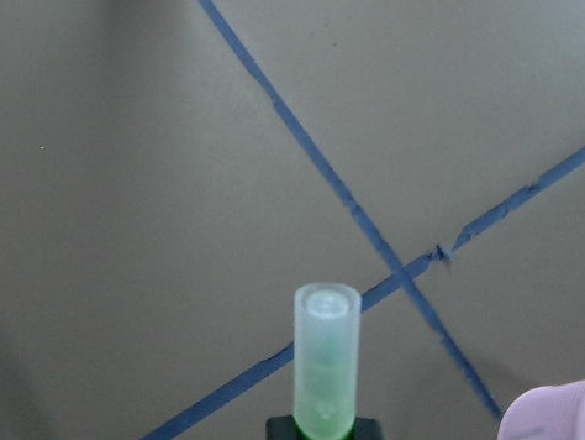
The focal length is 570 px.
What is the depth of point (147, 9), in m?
0.522
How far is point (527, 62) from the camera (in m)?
0.545
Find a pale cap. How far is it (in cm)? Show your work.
Location: (327, 342)
Edge pixels: (294, 361), (358, 361)
Apparent size = 358 - 294 = 64 px
Real size ~ 1.7 cm
Depth = focal length * real size / apparent size = 570 * 1.7 / 64 = 15.1 cm
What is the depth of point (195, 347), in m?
0.371
